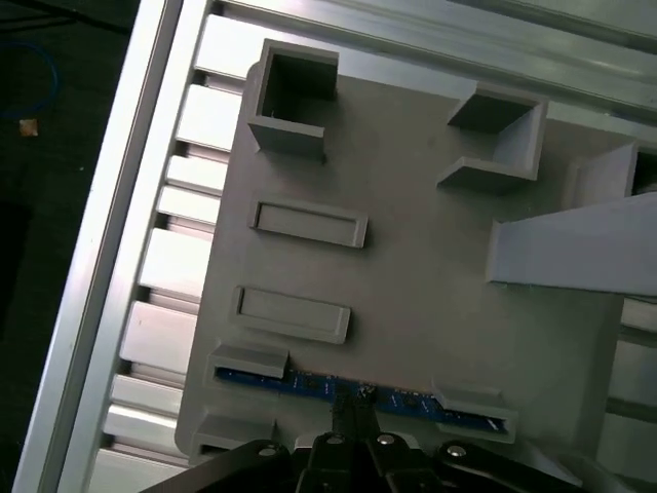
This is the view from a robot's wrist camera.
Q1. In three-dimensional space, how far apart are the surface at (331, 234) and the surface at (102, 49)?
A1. The distance of the surface at (331, 234) from the surface at (102, 49) is about 117.7 centimetres.

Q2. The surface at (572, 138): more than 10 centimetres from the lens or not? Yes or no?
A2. Yes.

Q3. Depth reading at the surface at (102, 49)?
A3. The surface at (102, 49) sits 106.6 centimetres from the camera.

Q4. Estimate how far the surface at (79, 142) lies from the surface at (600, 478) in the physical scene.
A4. The surface at (600, 478) and the surface at (79, 142) sit about 122.8 centimetres from each other.

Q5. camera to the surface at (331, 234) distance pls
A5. The distance from the camera to the surface at (331, 234) is 20.0 centimetres.

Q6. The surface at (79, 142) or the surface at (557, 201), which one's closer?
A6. Of the surface at (557, 201) and the surface at (79, 142), nearest the camera position is the surface at (557, 201).

